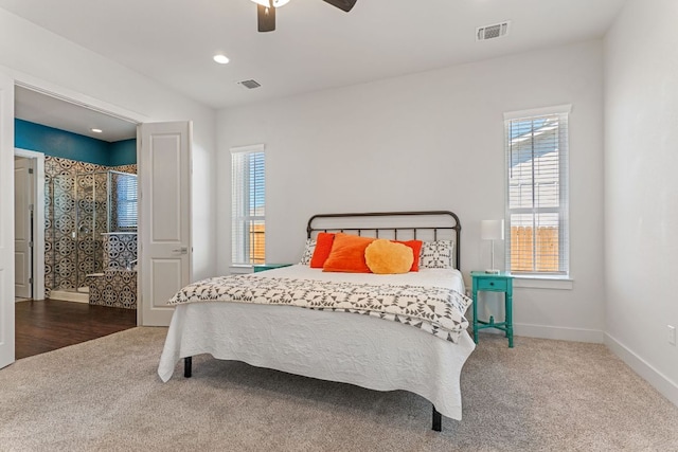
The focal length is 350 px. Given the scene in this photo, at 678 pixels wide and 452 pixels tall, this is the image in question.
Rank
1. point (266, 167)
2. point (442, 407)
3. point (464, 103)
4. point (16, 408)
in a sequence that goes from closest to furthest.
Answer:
point (442, 407), point (16, 408), point (464, 103), point (266, 167)

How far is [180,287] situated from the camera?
13.5 ft

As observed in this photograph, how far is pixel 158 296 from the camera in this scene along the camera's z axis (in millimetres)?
4113

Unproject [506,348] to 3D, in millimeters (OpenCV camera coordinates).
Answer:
(1547, 1132, 3223)

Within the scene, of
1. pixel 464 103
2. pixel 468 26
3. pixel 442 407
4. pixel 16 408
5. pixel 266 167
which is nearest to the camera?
pixel 442 407

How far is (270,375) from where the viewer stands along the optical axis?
104 inches

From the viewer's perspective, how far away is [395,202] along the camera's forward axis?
13.6 ft

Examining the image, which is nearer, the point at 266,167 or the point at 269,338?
the point at 269,338

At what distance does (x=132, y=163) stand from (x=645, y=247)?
23.8 feet

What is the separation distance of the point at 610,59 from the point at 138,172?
506 cm

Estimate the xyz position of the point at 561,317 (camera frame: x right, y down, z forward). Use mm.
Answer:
(2222, 908, 3486)

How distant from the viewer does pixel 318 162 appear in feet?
15.0

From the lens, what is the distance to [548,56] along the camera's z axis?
3539 mm

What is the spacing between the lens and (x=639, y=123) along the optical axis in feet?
8.66

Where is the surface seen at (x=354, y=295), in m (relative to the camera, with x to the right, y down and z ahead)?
(0.09, 0.43, 2.14)

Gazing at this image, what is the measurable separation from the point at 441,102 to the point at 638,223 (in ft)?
7.22

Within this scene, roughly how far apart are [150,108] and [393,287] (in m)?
3.73

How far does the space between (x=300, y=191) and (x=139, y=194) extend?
1.93 m

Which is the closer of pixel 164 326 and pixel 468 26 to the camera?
pixel 468 26

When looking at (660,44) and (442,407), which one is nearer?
(442,407)

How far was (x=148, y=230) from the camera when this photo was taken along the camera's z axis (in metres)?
4.17

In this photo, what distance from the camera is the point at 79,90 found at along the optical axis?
135 inches

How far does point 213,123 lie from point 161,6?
239 cm
